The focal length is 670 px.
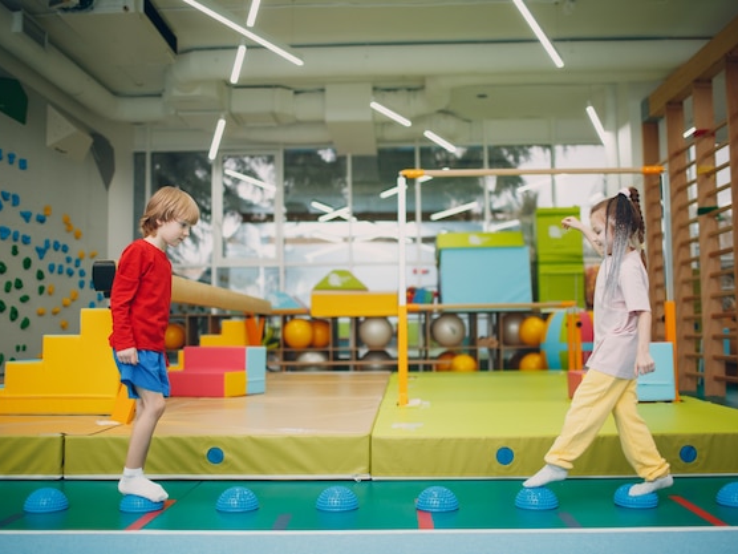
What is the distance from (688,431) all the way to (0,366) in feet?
24.6

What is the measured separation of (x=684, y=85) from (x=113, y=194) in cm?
853

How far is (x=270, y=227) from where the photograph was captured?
36.9 ft

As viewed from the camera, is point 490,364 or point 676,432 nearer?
point 676,432

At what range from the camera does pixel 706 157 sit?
5.85 m

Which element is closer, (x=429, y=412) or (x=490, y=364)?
(x=429, y=412)

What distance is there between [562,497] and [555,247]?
6746mm

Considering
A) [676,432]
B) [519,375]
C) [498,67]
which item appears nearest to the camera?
[676,432]

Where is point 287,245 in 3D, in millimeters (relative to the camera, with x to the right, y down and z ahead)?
(-1369, -536, 11202)

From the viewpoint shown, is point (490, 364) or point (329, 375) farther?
point (490, 364)

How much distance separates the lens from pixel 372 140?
34.0 ft

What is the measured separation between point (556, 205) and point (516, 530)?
9.45 m

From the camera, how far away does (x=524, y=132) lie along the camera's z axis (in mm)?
11222

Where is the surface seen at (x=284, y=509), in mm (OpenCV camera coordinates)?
(-328, 904, 2597)

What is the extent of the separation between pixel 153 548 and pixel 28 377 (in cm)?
227

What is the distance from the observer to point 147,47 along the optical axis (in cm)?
805

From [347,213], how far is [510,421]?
319 inches

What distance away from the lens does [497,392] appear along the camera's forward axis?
5.10 m

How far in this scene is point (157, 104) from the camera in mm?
9822

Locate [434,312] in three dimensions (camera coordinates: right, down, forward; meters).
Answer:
(0.94, 0.51, 9.47)

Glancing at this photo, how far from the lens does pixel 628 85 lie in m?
8.69

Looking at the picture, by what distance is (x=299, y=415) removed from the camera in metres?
3.78

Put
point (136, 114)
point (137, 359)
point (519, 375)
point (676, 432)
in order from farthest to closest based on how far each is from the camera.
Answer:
point (136, 114), point (519, 375), point (676, 432), point (137, 359)
